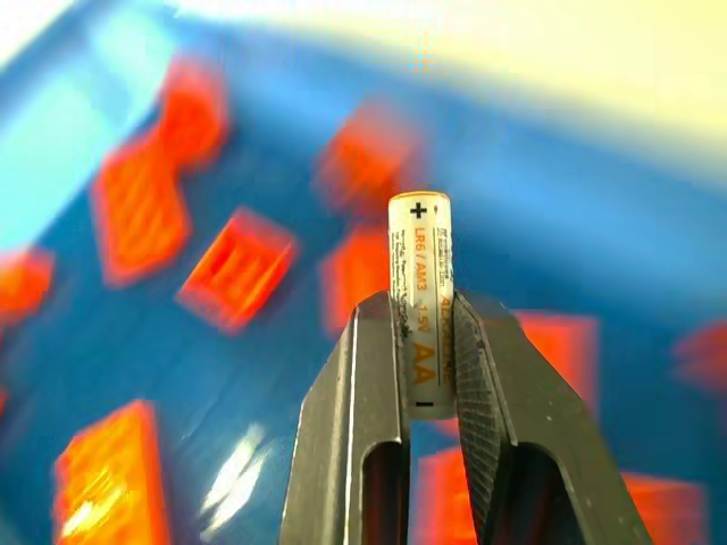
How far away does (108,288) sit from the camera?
0.647 ft

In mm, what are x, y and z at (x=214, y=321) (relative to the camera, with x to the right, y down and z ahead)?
(-58, 20, 180)

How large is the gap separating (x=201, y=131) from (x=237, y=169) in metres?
0.031

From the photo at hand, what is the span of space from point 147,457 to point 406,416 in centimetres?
13.4

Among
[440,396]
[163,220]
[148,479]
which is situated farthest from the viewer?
[163,220]

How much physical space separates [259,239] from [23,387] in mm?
121

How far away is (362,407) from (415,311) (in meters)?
0.032

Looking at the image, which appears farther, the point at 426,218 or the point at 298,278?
the point at 298,278

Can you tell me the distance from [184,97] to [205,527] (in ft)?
0.623

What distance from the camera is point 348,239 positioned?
17.6 centimetres

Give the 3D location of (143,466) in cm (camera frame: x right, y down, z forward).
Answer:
(-7.5, 6.8, 15.6)

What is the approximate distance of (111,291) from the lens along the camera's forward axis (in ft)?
0.645

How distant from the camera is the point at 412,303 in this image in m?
0.091

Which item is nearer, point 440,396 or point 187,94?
point 440,396

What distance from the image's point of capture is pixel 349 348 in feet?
0.243

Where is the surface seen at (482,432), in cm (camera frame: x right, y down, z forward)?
(1.9, 2.4, 6.7)

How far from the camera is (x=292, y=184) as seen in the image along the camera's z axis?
192mm

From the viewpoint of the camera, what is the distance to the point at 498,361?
0.225ft

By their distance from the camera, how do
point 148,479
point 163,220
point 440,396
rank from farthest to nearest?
point 163,220 → point 148,479 → point 440,396

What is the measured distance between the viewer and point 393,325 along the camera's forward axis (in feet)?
0.259

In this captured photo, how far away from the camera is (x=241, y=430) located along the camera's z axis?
0.162 metres

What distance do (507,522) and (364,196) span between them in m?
0.135

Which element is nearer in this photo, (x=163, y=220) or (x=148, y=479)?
(x=148, y=479)
